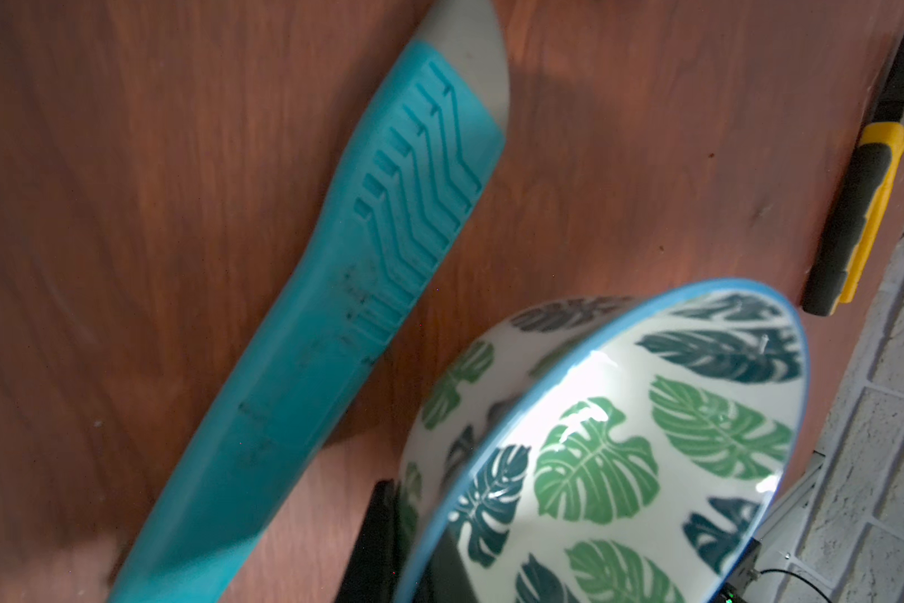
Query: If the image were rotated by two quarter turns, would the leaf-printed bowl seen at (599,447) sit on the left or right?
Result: left
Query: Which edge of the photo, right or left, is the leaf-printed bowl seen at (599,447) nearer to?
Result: right
